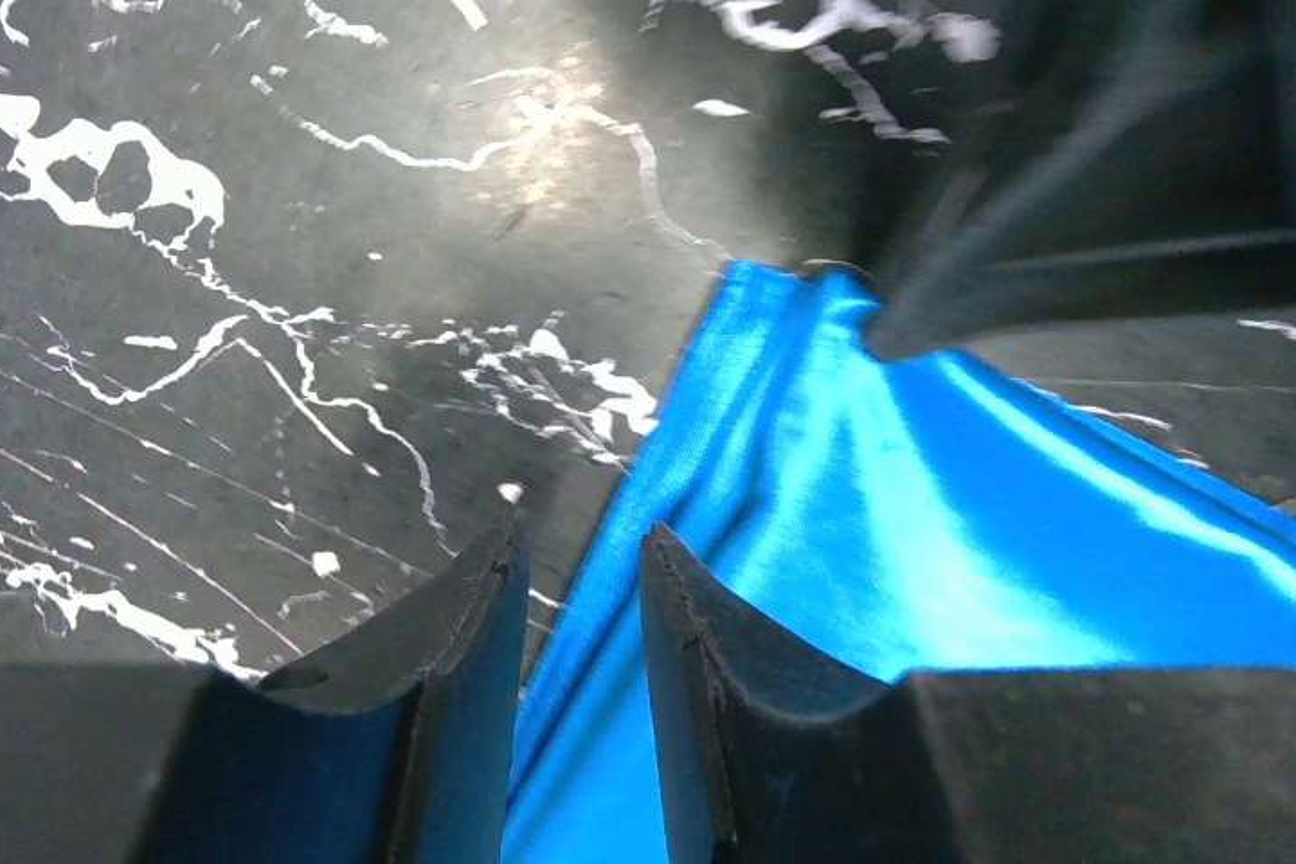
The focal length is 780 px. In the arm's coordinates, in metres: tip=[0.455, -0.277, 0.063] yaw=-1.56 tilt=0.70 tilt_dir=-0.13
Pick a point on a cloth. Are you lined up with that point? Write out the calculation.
Cloth: pixel (938, 521)
Where the gripper would land if lowered straight down: (562, 478)
Error right in the image ≈ 0.096 m
Error up in the image ≈ -0.012 m
Image right, in the arm's axes = (cos(yaw), sin(yaw)) = (cos(-1.56), sin(-1.56)) = (0.011, -1.000)
Image up, in the arm's axes = (-sin(yaw), cos(yaw)) = (1.000, 0.011)
Move = error right * image right + error up * image up = 0.096 * (0.011, -1.000) + (-0.012) * (1.000, 0.011) = (-0.011, -0.096) m
Target = tip + move = (0.455, -0.277) + (-0.011, -0.096) = (0.444, -0.373) m
Distance to move = sqrt((-0.011)^2 + (-0.096)^2) = 0.097 m
Lined up (within 0.02 m)? 0.097 >= 0.02, so no
